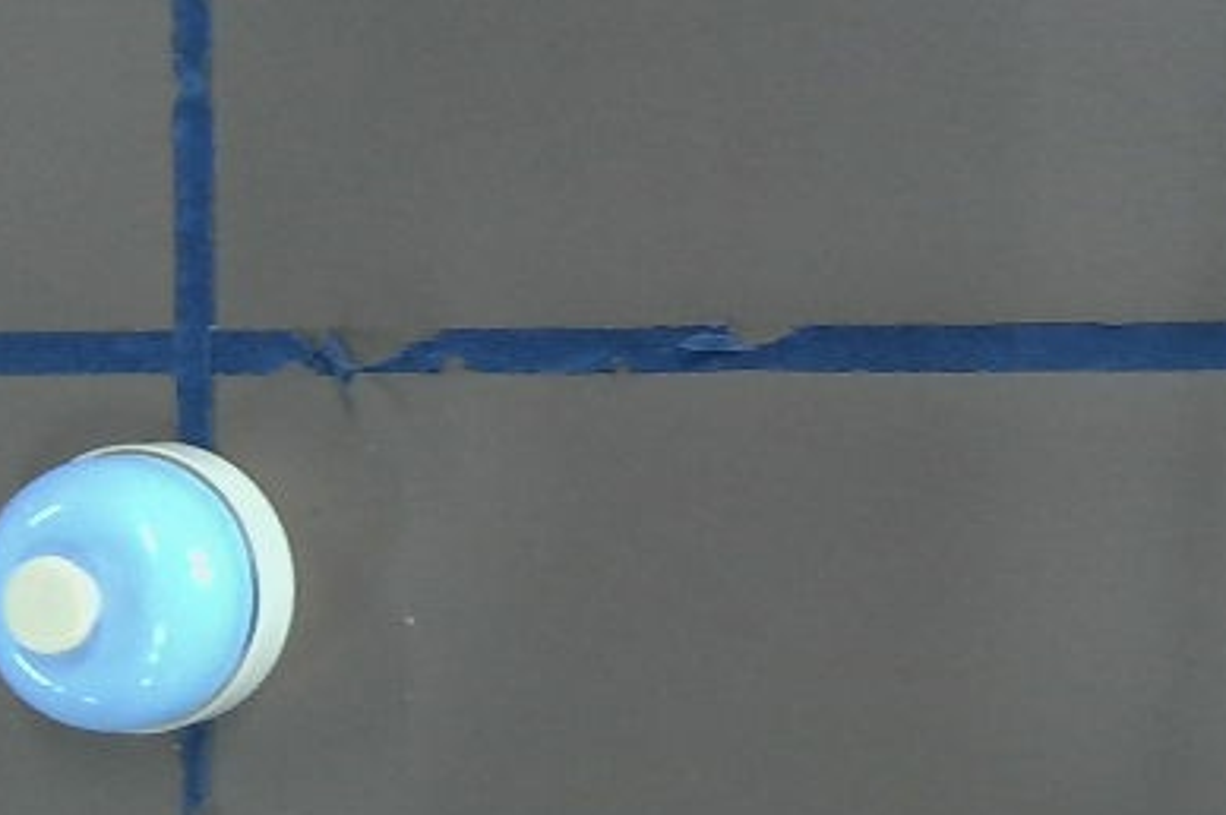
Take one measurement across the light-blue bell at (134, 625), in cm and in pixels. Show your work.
True span ≈ 6.0 cm
Edges: (134, 446), (134, 731)
Span in pixels = 731 - 446 = 285 px
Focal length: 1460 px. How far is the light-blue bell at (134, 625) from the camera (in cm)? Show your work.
Depth = focal length × true span / span in pixels = 1460 × 6.0 / 285 = 30.7 cm
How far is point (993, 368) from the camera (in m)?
0.306
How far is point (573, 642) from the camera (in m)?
0.322
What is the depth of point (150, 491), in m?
0.306
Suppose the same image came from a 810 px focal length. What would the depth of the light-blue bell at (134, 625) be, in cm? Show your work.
Depth = focal length × true span / span in pixels = 810 × 6.0 / 285 = 17.1 cm
